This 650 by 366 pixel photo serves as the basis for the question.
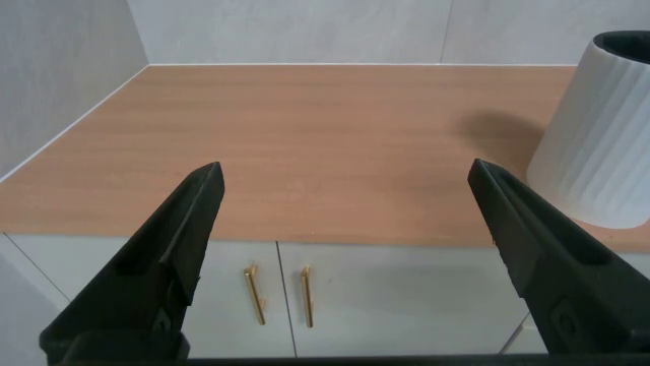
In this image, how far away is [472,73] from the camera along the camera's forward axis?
2.661 ft

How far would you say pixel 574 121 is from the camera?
393mm

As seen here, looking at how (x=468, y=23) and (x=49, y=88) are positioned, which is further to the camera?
(x=468, y=23)

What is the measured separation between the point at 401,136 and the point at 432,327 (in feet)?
1.16

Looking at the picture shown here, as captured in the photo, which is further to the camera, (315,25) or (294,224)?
(315,25)

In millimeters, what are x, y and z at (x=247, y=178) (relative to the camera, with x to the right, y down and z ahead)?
(-115, -12, 493)

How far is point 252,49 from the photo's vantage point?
33.09 inches

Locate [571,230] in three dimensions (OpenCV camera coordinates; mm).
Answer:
(67, 12, 88)

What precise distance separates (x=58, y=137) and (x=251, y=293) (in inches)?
18.26

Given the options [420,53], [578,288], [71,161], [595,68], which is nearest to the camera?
[578,288]

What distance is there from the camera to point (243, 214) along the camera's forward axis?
43.5cm

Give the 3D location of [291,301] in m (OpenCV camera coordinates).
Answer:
(-0.052, 0.186, 0.531)

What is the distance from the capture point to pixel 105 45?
712mm

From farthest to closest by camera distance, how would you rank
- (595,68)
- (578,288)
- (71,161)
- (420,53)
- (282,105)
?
(420,53)
(282,105)
(71,161)
(595,68)
(578,288)

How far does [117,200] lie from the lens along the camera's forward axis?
458 mm

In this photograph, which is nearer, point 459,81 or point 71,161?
point 71,161

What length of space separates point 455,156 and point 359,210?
210 millimetres

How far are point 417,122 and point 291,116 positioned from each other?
0.24 m

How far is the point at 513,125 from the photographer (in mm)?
612

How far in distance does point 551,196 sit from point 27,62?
845 mm

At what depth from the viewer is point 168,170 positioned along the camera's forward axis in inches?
20.10

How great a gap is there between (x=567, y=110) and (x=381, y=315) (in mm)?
411

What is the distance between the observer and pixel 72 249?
17.01 inches
